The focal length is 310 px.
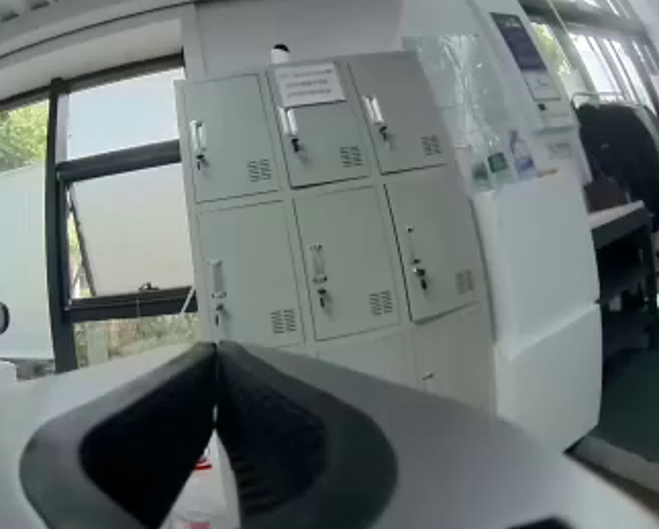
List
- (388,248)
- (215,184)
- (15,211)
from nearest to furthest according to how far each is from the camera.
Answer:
(215,184) → (388,248) → (15,211)

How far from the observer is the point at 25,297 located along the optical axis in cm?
125.2

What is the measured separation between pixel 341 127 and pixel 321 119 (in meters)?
0.071

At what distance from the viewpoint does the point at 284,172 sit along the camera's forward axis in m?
0.903

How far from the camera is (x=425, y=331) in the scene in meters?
1.006

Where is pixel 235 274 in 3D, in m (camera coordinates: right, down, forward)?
(-0.262, 0.035, 0.866)

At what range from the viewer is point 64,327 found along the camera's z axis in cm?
129.8

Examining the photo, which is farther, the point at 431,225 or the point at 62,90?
the point at 62,90

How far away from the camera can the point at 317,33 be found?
56.37 inches

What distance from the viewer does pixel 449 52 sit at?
113.6cm

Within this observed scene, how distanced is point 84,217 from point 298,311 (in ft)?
4.775

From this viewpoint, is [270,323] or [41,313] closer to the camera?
[270,323]

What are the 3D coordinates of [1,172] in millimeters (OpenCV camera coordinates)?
(-2093, -502, 1184)

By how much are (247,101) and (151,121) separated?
3.453ft

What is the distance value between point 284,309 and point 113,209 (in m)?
1.288

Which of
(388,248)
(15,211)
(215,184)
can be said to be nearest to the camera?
(215,184)

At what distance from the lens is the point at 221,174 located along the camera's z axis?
855mm

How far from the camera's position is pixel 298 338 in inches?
35.83

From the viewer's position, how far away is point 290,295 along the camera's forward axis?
90.5cm

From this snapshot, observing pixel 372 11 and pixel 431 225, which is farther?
pixel 372 11

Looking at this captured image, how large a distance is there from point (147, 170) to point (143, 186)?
0.335 ft

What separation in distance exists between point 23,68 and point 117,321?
5.703ft

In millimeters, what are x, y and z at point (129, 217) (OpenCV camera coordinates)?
(-1109, -231, 1474)
